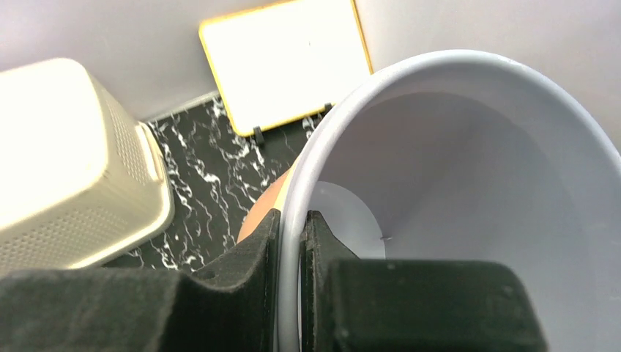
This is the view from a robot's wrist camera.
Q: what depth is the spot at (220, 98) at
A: I'd say 674 millimeters.
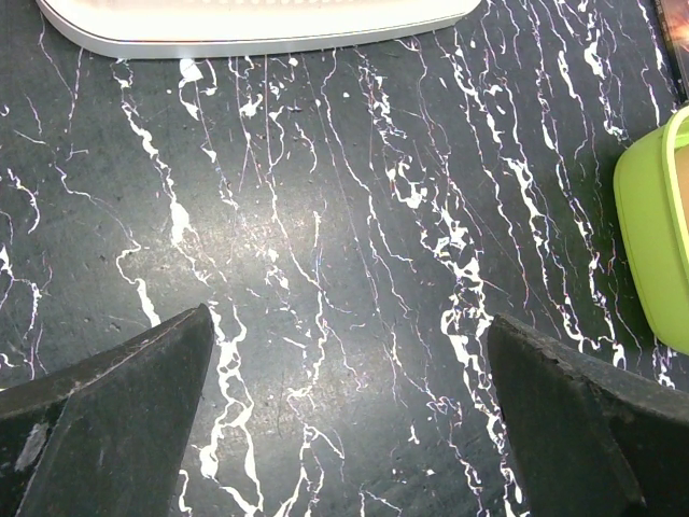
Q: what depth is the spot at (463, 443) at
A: I'd say 393 millimeters.
